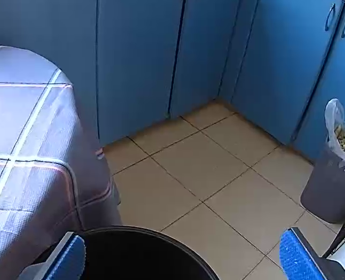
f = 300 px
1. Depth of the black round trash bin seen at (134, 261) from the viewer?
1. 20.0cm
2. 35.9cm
2
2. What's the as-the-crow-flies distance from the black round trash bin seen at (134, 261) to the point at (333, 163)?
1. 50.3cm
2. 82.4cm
2
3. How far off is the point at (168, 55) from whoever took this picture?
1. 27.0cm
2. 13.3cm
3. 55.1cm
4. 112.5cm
4
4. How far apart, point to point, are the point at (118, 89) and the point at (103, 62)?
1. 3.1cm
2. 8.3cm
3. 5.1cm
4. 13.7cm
4
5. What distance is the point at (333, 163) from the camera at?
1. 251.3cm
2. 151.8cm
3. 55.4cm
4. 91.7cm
4
